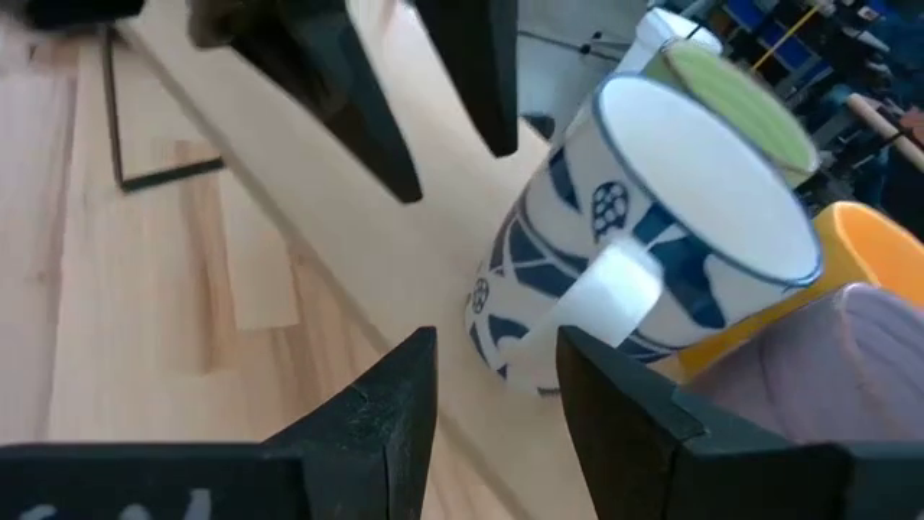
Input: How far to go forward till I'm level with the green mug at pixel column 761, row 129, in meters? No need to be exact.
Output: 0.14m
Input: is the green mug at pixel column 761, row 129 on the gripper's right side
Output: yes
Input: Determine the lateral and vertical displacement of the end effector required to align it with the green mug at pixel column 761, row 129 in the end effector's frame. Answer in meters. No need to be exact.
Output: right 0.14m / up 0.04m
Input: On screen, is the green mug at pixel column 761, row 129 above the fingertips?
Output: yes
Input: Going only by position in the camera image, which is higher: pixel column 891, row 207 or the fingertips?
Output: pixel column 891, row 207
